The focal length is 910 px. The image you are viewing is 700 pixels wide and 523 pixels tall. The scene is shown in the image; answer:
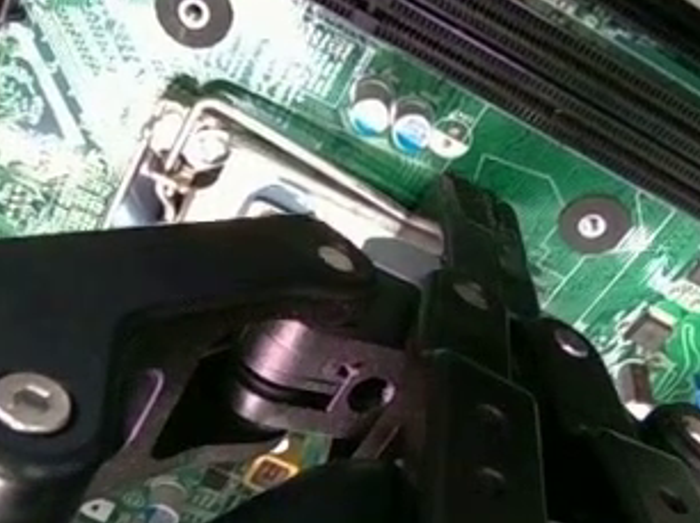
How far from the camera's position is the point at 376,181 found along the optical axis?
0.513 feet

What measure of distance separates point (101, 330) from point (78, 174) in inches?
3.43

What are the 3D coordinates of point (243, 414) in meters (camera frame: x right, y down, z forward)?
(-0.013, 0.019, 0.112)

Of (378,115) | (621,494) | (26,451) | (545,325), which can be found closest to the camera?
(26,451)

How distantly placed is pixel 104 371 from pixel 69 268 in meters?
0.015

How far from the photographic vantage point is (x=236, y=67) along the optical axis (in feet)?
0.483

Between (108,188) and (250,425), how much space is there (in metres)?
0.067

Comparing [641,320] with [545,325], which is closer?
[545,325]

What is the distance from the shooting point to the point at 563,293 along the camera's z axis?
165 millimetres

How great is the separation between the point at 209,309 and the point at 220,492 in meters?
0.123

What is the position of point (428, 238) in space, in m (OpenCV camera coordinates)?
(0.013, -0.004, 0.152)

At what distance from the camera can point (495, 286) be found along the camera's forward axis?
12.6cm

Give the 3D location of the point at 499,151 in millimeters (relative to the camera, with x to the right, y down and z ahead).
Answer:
(25, -18, 151)

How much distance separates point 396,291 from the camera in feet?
0.401

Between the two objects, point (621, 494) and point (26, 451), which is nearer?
point (26, 451)

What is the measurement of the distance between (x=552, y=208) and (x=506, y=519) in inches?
3.38

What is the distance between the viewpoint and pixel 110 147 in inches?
6.22

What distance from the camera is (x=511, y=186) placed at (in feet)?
0.507

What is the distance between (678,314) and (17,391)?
0.127 m

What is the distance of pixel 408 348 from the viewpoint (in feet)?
0.362

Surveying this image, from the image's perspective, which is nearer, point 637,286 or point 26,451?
point 26,451

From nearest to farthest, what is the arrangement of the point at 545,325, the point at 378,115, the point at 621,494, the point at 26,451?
the point at 26,451, the point at 621,494, the point at 545,325, the point at 378,115

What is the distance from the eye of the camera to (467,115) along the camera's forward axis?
0.149 metres
